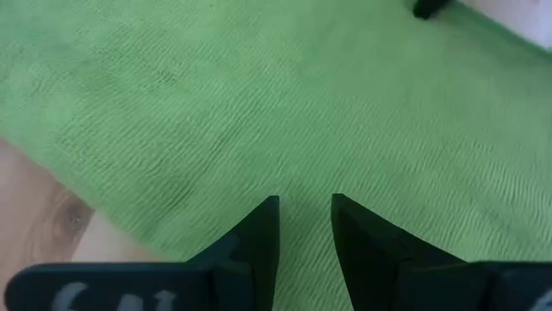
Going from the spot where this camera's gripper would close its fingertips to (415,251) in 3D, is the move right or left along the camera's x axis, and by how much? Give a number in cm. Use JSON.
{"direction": "right", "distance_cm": 2.0}

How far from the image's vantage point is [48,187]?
0.11 meters

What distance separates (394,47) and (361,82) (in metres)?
0.03

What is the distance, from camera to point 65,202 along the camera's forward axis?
0.11 meters

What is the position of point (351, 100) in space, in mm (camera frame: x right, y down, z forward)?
(35, -28, 135)

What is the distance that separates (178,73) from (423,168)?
123mm

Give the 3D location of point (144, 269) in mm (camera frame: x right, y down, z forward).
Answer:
(-17, 14, 35)

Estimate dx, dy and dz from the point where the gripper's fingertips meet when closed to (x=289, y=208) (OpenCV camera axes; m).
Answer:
(-0.005, 0.002, 0.009)

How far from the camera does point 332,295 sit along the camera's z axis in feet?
0.36

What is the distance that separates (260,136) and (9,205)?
104mm

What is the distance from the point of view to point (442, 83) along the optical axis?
0.468 ft

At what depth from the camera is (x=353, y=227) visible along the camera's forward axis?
0.08 meters

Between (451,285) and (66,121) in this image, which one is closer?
(451,285)

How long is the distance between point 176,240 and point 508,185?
152 millimetres

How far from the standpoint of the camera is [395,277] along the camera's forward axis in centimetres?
5.9

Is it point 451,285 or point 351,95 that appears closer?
point 451,285

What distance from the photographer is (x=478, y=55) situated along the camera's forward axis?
5.89 inches

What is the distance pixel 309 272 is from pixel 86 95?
0.12 meters

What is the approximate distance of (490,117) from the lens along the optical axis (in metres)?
0.14

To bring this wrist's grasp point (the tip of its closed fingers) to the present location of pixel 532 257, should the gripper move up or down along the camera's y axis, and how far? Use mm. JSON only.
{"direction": "down", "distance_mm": 25}

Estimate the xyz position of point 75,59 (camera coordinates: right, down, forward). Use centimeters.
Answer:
(-9.5, -4.6, 12.9)

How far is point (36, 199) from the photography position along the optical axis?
0.11 meters

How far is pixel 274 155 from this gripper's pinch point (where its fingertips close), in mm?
28

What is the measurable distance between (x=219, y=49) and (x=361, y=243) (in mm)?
110
